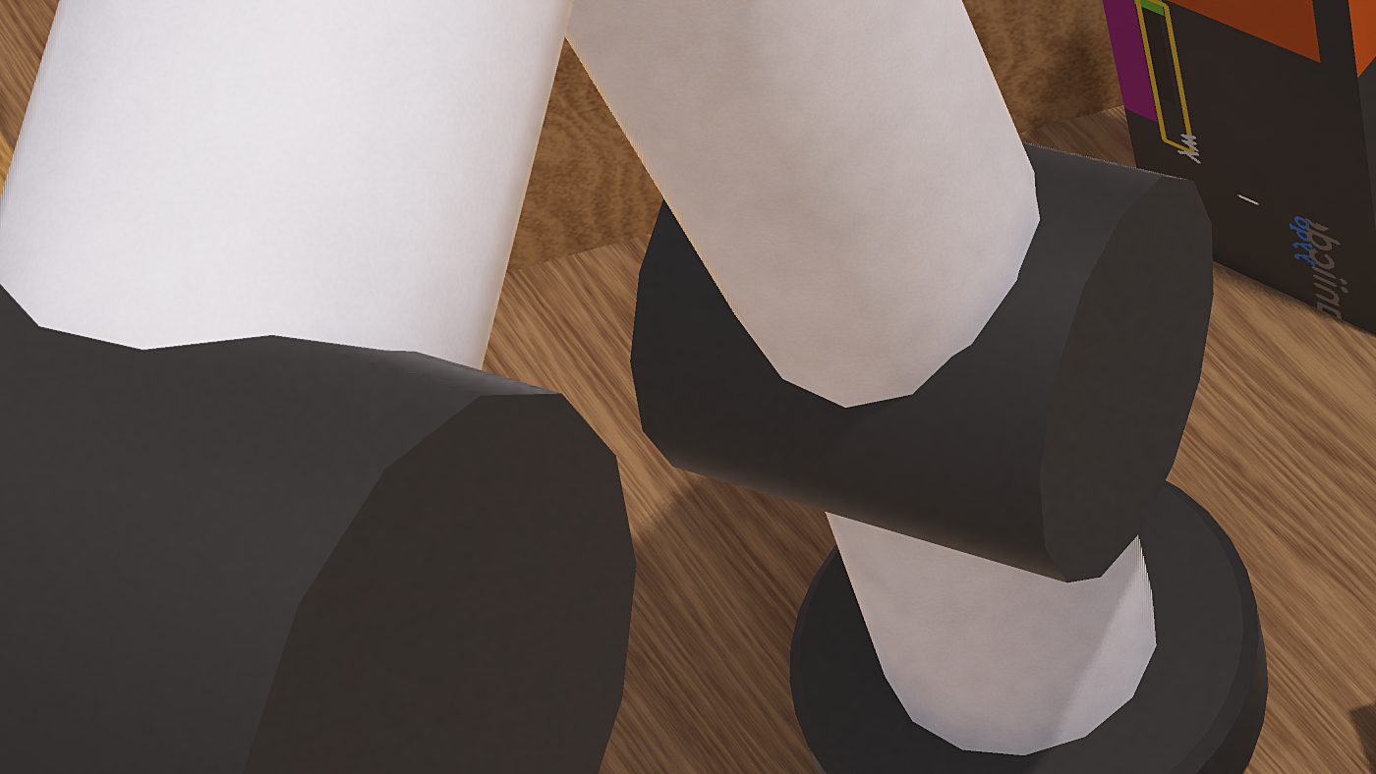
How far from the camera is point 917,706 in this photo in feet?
3.09

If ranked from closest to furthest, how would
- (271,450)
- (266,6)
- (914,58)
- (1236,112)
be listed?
(271,450)
(266,6)
(914,58)
(1236,112)

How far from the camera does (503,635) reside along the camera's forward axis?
496 mm

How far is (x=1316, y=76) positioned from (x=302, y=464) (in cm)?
55.6

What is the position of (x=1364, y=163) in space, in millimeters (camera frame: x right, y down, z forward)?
(198, -66, 970)

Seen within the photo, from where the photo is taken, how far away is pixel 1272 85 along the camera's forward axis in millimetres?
972

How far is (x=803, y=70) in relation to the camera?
0.68m

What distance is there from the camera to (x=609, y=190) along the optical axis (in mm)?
1117

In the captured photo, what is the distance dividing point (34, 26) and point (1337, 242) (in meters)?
0.53

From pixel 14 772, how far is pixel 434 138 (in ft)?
0.38

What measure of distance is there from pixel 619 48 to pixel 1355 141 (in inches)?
13.96

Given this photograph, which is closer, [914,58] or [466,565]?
[466,565]

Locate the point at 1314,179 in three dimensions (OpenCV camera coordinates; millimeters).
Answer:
(188, -62, 995)

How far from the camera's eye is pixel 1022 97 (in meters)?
1.11

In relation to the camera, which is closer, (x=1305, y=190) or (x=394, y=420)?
(x=394, y=420)

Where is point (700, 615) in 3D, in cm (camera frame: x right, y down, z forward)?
(0.4, 7.2, 103.7)

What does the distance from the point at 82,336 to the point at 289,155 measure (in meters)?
0.04

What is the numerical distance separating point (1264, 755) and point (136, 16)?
54.4 cm

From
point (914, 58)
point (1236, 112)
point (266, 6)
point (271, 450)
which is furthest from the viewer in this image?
point (1236, 112)

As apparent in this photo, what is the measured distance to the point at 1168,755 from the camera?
3.044 feet

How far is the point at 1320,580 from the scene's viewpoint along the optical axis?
99.1cm

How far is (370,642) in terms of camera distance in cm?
46.3

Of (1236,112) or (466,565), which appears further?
(1236,112)
